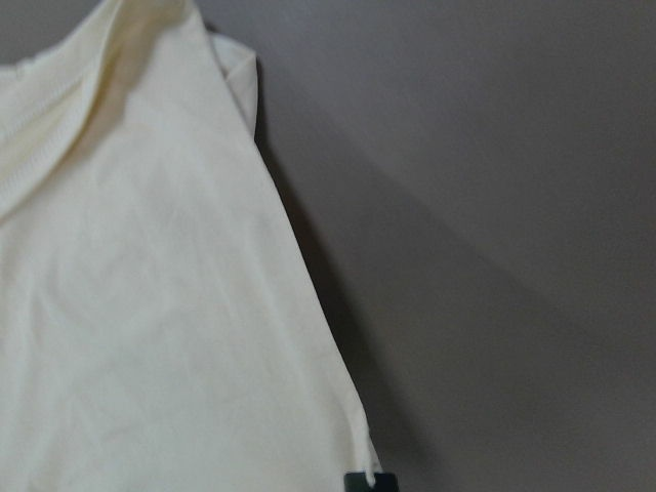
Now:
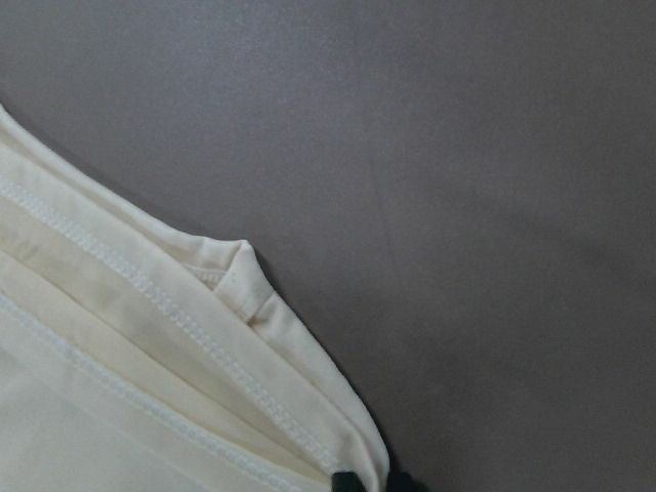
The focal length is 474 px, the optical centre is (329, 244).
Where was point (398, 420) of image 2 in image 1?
out of view
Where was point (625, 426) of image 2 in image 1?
out of view
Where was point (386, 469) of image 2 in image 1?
out of view
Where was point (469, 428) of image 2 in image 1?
out of view
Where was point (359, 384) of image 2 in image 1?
out of view
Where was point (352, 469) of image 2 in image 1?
out of view
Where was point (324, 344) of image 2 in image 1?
out of view
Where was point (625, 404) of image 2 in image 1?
out of view
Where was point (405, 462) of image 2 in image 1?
out of view
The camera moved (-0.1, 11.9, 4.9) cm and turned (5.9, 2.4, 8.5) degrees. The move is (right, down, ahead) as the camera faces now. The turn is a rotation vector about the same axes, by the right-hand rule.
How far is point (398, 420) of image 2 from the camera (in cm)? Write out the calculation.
Match in image 1: out of view, so can't triangulate
Estimated depth ≈ 15.7 cm
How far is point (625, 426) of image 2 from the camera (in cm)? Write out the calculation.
Match in image 1: out of view, so can't triangulate
Estimated depth ≈ 14.0 cm
